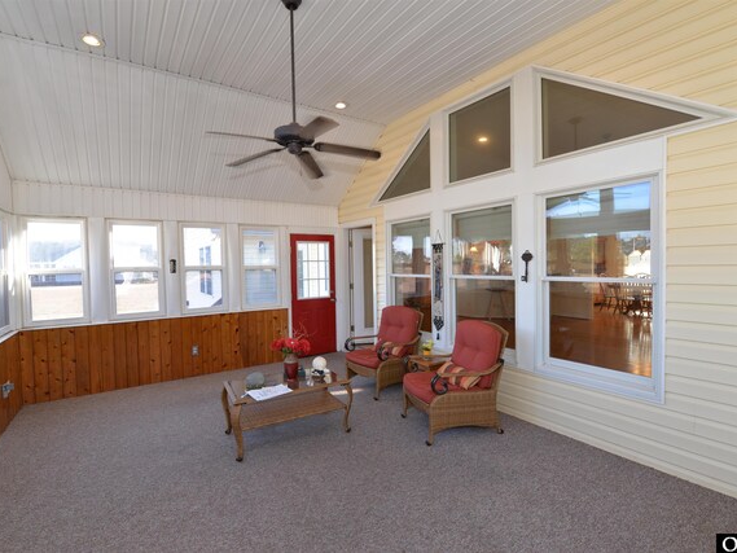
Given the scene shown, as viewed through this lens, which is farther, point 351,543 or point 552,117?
point 552,117

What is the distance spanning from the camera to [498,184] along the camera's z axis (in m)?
3.99

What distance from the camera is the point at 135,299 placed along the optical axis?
5.29 m

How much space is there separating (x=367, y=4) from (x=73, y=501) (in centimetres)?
416

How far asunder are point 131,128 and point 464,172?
12.7ft

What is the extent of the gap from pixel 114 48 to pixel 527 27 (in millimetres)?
3665

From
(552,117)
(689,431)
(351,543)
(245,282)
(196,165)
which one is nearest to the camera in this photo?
(351,543)

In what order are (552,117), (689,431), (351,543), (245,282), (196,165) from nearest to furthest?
(351,543) < (689,431) < (552,117) < (196,165) < (245,282)

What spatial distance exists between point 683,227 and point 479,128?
2.26 metres

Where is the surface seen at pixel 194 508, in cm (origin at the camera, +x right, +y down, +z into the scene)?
(-114, 152, 251)

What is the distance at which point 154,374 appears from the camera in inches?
209

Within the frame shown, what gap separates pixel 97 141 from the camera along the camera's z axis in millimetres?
4397

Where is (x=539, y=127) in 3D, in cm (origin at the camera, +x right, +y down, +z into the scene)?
(163, -142, 366)

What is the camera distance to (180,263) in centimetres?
554

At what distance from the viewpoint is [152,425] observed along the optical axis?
12.6 feet

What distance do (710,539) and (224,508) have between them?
288cm

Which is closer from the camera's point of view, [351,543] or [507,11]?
[351,543]

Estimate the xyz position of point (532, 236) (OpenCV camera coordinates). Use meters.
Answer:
(1.58, -0.39, 3.69)

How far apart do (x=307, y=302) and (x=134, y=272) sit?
259cm

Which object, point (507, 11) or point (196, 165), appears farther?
point (196, 165)

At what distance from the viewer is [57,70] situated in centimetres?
359

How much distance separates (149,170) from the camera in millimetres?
4977

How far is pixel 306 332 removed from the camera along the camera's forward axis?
654 cm
